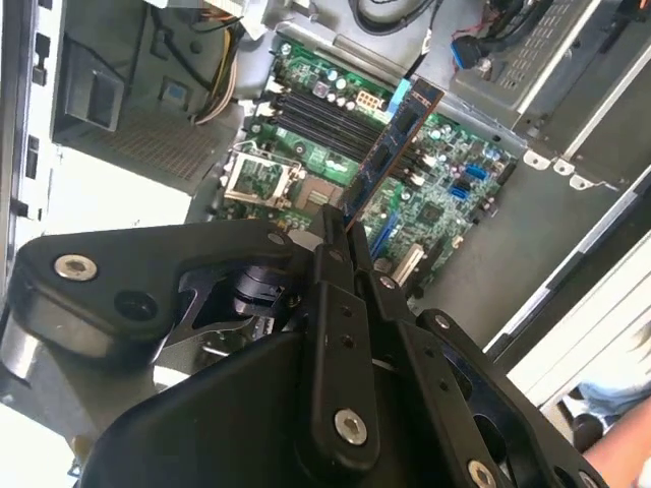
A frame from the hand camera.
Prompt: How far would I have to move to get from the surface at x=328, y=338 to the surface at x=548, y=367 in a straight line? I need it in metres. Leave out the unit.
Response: 0.576

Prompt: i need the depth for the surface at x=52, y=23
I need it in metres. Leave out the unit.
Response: 0.190

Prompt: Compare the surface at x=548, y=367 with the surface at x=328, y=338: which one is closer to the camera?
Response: surface at x=328, y=338

